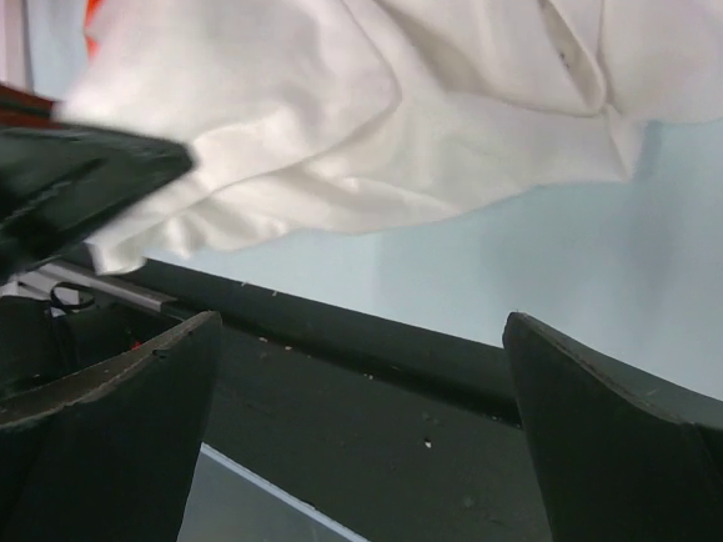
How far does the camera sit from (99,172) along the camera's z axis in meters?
0.21

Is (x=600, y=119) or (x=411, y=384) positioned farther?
(x=411, y=384)

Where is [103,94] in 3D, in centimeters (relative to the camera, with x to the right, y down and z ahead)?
(-10.6, -7.3, 20.0)

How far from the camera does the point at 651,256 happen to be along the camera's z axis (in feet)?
0.74

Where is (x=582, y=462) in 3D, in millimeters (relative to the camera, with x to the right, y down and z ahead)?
(45, 39, 98)

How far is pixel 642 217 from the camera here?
225 millimetres

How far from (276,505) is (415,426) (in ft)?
0.54

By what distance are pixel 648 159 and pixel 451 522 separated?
0.774ft

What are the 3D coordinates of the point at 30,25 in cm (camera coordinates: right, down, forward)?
(-40.8, -30.3, 60.1)

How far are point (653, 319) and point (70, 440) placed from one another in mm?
238

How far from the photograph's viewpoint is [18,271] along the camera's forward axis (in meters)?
0.21

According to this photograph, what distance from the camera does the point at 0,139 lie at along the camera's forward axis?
0.621 feet

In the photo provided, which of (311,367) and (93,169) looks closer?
(93,169)

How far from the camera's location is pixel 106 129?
0.21 m

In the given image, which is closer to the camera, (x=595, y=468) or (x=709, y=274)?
(x=595, y=468)

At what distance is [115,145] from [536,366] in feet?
0.61

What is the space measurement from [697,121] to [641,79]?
0.100 ft

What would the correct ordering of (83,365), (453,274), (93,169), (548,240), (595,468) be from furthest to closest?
1. (83,365)
2. (453,274)
3. (548,240)
4. (93,169)
5. (595,468)

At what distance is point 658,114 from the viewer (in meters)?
0.22

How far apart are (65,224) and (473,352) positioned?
221mm

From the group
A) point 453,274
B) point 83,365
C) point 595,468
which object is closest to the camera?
point 595,468

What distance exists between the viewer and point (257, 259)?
39.0 centimetres

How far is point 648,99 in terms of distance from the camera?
0.714 feet
